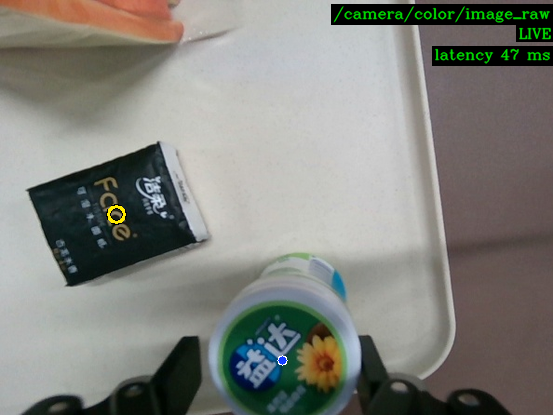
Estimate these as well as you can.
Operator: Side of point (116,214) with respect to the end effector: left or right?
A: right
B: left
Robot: B
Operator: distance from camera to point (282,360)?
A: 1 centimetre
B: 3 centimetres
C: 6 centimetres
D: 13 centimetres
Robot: D
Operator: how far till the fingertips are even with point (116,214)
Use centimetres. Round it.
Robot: 3 centimetres
